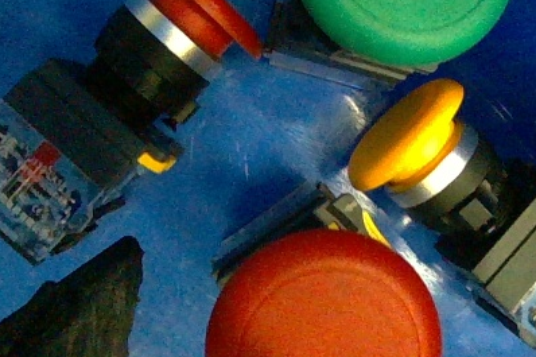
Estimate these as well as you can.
<question>How far must I push the gripper forward so the fingertips line up with the yellow button near (416, 132) in cm?</question>
<answer>3.3 centimetres.</answer>
<question>From the wrist cam's point of view, where is the yellow button near (416, 132) relative to the gripper's aim, horizontally and vertically in cm?</question>
<answer>Right 1.5 centimetres, up 0.9 centimetres.</answer>
